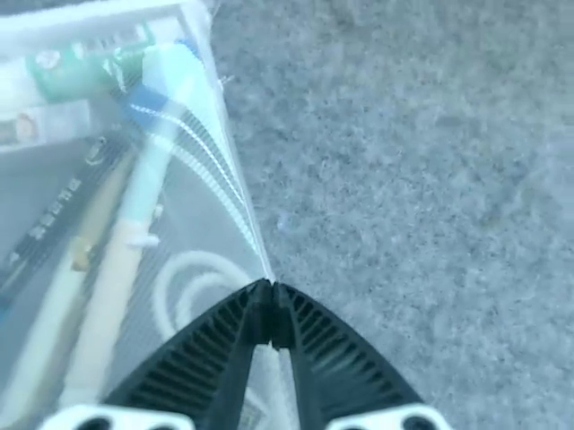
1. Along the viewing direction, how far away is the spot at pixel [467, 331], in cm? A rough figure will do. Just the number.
15
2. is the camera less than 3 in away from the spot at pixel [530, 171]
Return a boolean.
False
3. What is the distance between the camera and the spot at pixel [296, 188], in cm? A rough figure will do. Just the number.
15
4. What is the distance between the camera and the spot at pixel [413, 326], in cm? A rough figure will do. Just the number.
15
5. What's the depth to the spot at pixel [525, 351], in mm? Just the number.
151
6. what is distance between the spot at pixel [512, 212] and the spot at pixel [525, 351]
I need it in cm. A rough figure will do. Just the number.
5
